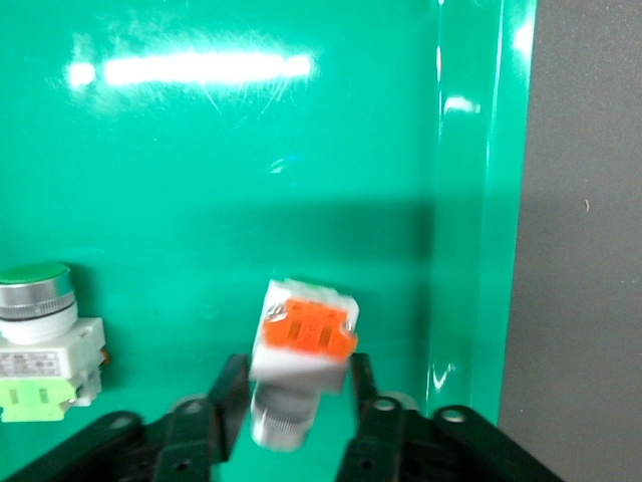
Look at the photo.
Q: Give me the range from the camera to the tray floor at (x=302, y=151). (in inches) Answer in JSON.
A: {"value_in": 7}
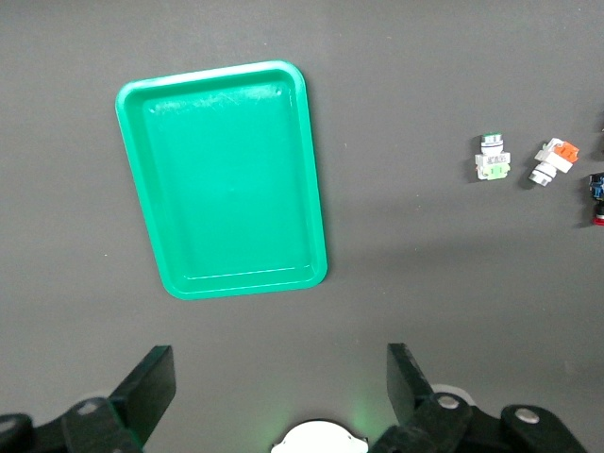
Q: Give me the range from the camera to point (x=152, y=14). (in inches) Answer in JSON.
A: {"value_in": 19}
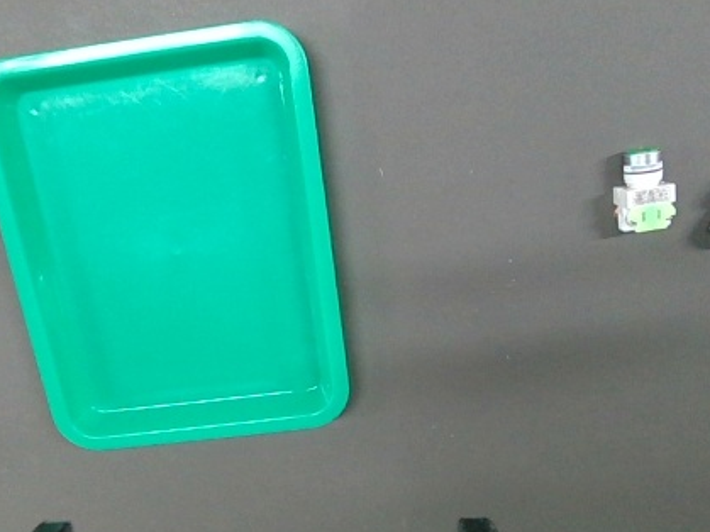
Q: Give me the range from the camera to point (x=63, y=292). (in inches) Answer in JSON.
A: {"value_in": 22}
